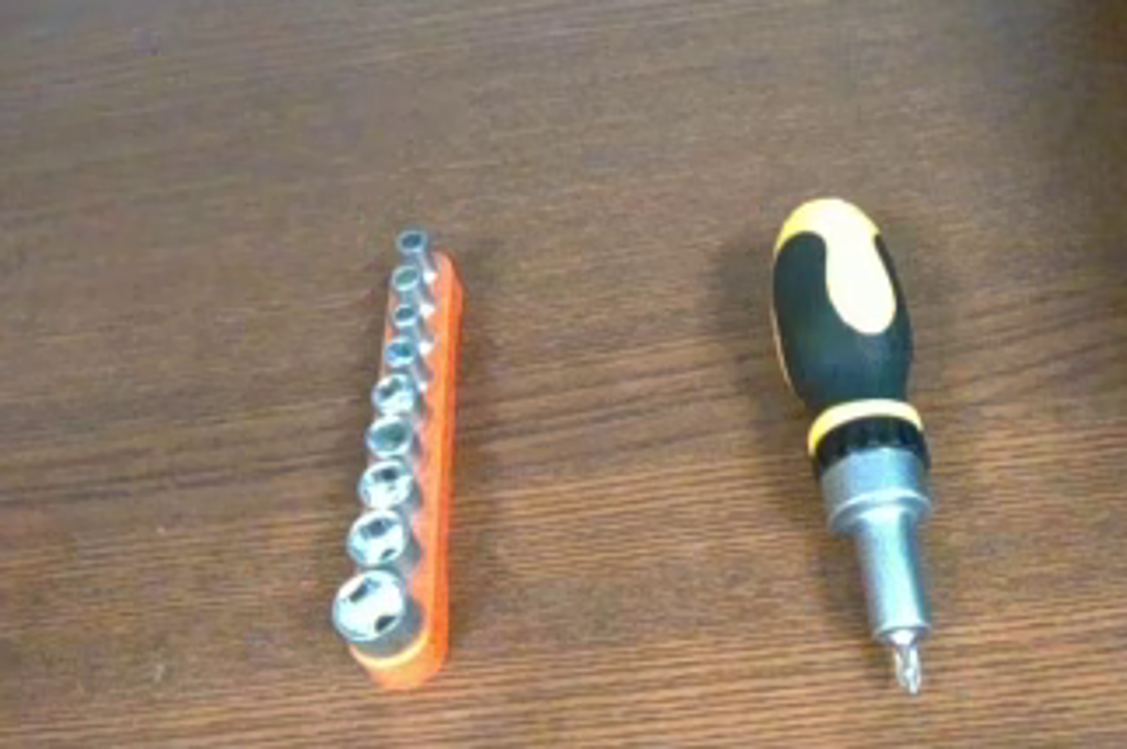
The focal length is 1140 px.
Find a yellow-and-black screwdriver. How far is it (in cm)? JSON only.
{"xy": [838, 295], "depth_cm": 24.8}
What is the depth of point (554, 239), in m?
0.313
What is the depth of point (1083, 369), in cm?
26.6
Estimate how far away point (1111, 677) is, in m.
0.222
